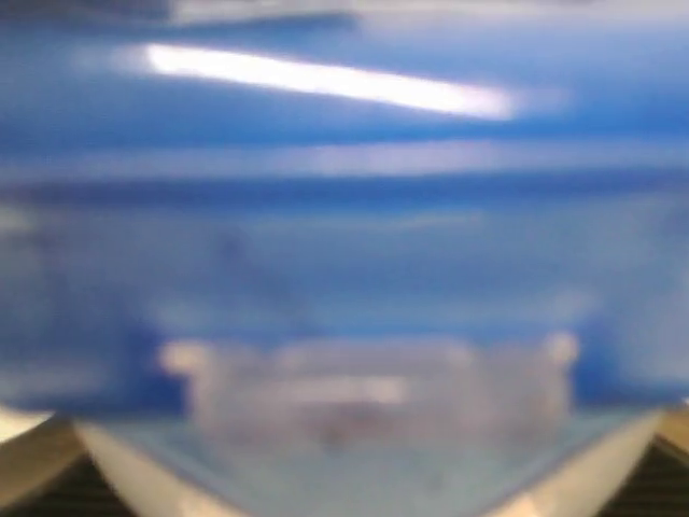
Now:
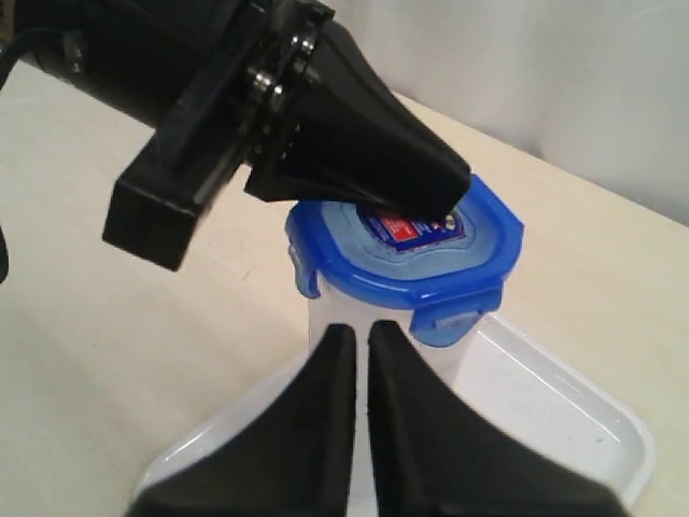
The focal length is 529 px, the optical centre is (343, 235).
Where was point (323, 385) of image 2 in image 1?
on the gripper
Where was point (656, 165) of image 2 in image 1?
out of view
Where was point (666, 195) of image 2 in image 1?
out of view
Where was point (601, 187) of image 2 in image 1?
out of view
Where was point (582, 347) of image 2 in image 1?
out of view
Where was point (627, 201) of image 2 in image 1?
out of view
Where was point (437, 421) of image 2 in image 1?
on the gripper
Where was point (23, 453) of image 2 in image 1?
out of view
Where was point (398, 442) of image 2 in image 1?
on the gripper
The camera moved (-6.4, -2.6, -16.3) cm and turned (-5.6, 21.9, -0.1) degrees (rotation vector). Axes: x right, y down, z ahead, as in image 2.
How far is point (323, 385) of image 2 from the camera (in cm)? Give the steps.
Same point in image 1: it moves with the camera, so can't triangulate
Depth by eye ≈ 8.6 cm
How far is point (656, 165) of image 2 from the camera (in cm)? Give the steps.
Same point in image 1: out of view, so can't triangulate
Depth by eye ≈ 50.8 cm
